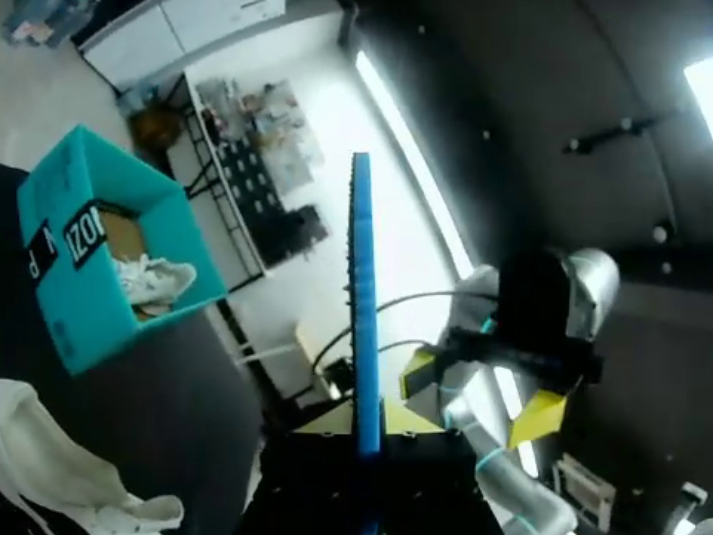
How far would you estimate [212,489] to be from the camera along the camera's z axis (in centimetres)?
41.3

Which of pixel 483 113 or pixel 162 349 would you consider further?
pixel 483 113

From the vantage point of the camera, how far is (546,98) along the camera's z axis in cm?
194.0

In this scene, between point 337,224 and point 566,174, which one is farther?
point 337,224

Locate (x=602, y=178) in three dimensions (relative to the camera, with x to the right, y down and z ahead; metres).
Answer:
(1.862, -0.717, 1.782)

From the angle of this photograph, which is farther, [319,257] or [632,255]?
[319,257]

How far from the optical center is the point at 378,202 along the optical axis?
10.686 feet

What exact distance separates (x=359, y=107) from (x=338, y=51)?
905mm

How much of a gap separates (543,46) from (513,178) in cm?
144.1

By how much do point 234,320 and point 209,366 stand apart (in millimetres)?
2472

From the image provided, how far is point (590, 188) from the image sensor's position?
6.392 feet

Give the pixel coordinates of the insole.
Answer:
[365, 304]

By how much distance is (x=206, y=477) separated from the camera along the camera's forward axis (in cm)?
42.3

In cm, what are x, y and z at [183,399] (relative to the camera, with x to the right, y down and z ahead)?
(-34.8, 25.4, 51.2)

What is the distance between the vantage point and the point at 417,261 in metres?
3.323

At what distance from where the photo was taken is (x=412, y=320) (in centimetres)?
330.9

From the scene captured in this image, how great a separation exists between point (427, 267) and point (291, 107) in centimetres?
234.6

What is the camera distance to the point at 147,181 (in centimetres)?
51.3
